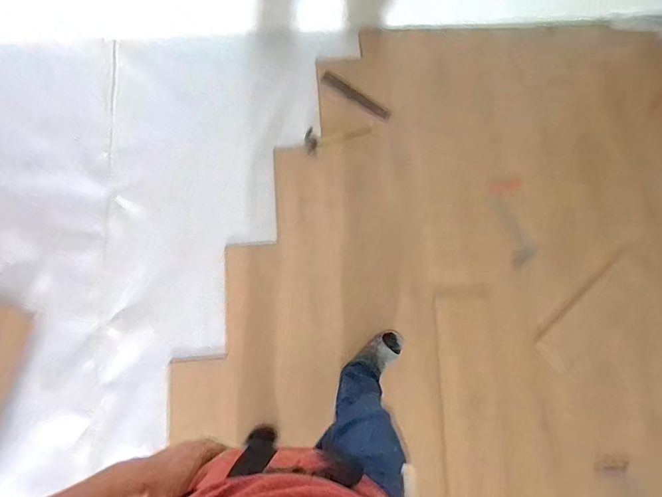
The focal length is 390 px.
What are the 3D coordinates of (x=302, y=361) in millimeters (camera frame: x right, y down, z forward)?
(-112, 437, 1522)

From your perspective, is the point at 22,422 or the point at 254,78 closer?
the point at 22,422

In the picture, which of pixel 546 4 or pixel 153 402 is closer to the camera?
pixel 153 402

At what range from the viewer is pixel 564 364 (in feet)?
5.07

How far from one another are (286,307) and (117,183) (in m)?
0.88

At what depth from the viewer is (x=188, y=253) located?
1599 millimetres

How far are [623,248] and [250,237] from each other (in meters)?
1.49

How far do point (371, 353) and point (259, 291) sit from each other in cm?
49.6

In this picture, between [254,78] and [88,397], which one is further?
[254,78]

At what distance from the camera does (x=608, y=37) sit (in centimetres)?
165.6

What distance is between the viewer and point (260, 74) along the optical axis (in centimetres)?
176.5

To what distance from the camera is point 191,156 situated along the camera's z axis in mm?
1687

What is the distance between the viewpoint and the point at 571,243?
160.8 centimetres

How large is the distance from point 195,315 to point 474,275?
1.16 m

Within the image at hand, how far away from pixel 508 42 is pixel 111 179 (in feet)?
5.99

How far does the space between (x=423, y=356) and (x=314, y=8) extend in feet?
5.14

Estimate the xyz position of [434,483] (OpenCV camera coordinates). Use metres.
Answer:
(0.356, 0.810, 1.354)

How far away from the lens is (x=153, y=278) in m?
1.58

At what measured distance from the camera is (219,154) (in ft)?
5.53

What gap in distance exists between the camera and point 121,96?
1.75 meters

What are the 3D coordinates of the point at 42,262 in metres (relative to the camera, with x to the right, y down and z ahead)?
(-1.138, 0.056, 1.547)
